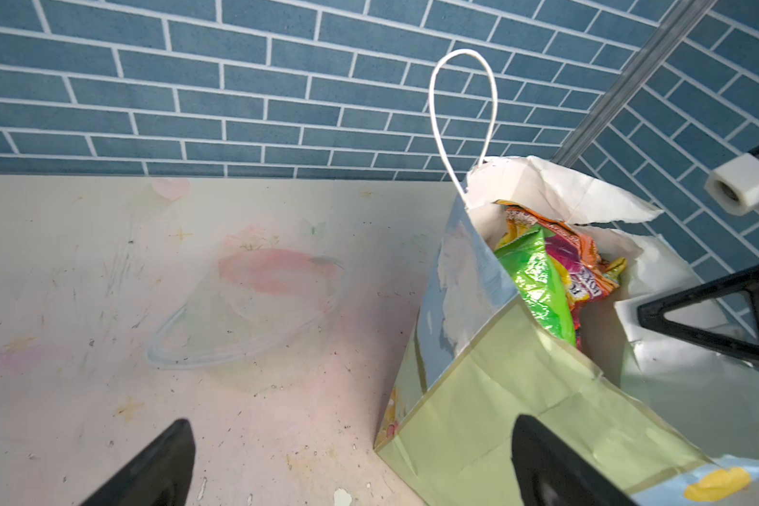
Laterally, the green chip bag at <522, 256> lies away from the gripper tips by thirteen centimetres to the right.
